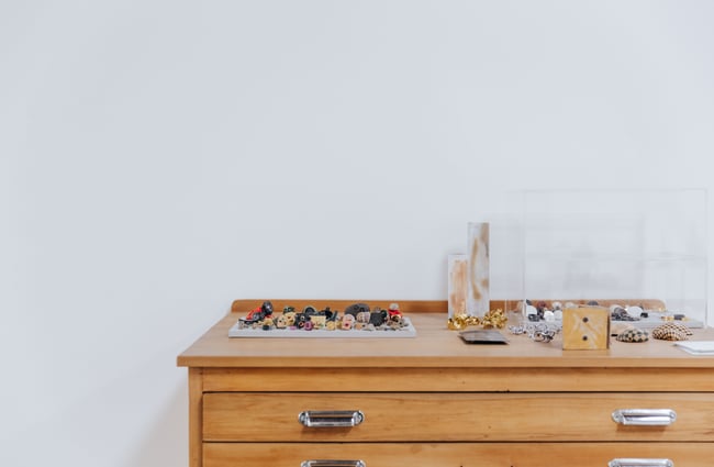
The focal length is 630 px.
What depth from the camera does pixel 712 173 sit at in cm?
195

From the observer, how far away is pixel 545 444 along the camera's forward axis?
1366 millimetres

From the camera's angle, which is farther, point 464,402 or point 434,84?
point 434,84

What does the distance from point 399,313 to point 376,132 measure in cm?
57

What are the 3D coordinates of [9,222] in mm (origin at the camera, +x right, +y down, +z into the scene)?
(-1058, -33, 1932)

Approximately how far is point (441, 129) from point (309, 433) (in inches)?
39.8

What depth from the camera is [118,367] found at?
1.94 meters

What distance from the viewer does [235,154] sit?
1938 mm

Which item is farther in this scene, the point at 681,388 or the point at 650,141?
the point at 650,141

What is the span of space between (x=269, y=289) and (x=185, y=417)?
469 mm

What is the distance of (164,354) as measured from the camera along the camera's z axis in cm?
194

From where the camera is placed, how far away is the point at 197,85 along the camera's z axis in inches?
76.3

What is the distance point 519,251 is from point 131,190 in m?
1.20

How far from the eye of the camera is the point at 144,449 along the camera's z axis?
6.37ft

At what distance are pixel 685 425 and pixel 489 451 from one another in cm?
43

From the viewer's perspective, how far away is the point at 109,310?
194 cm

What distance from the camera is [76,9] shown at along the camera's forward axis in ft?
6.38

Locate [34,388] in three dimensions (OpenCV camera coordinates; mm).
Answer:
(-986, 474, 1940)

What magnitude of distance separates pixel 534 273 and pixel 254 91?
1023 millimetres

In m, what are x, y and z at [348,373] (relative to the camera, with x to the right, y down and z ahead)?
(-0.02, 0.30, 1.37)

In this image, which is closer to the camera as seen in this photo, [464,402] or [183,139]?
[464,402]
